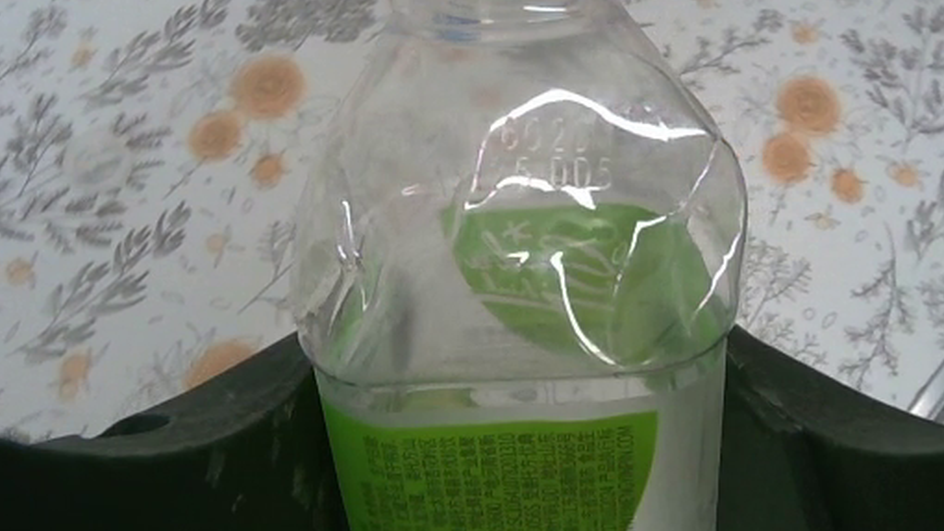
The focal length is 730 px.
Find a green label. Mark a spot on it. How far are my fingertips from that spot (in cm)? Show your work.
Where the fingertips would meet: at (532, 291), depth ≈ 14.9 cm
Green label: at (482, 522), depth ≈ 8.2 cm
Forward = object depth - fingertip depth = 8.2 - 14.9 = -6.7 cm
Right of the fingertips ≈ -0.6 cm
Down from the fingertips ≈ 1.8 cm
Total distance = sqrt(forward^2 + right^2 + down^2) = sqrt((-6.7)^2 + (-0.6)^2 + 1.8^2) = 7.0 cm
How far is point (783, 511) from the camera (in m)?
0.069
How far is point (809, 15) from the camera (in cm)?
47.1
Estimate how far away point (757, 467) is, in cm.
7.9
